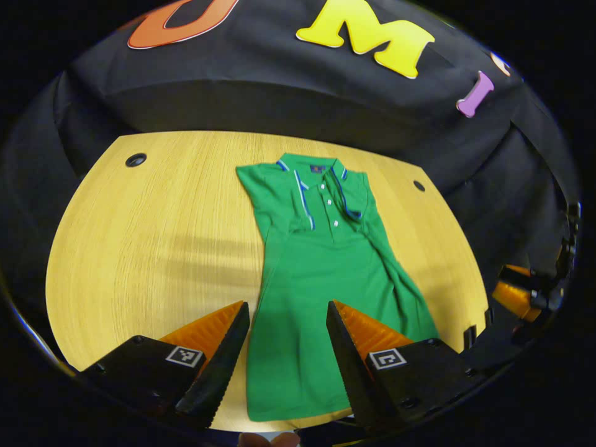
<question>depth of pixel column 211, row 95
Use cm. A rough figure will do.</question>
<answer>34 centimeters.</answer>
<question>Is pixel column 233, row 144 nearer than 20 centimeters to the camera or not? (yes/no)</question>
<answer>No.</answer>
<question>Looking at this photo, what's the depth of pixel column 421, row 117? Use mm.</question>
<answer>448 millimeters.</answer>
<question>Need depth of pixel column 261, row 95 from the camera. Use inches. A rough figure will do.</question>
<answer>15 inches.</answer>
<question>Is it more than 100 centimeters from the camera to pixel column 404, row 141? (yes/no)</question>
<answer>No.</answer>
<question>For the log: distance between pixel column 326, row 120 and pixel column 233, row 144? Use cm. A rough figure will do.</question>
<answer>26 centimeters.</answer>
